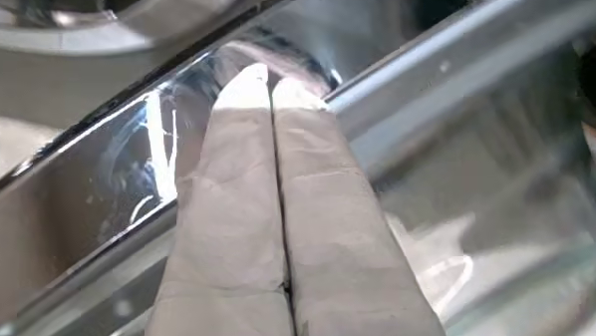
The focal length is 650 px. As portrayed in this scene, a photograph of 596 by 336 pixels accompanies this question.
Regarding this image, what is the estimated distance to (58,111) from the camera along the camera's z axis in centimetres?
86.8

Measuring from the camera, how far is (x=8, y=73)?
0.775 meters

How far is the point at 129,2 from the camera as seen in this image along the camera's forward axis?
0.574 metres

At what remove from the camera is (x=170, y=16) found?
1.949ft

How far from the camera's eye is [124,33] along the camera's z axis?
0.619 m

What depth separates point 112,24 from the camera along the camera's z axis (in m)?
0.603
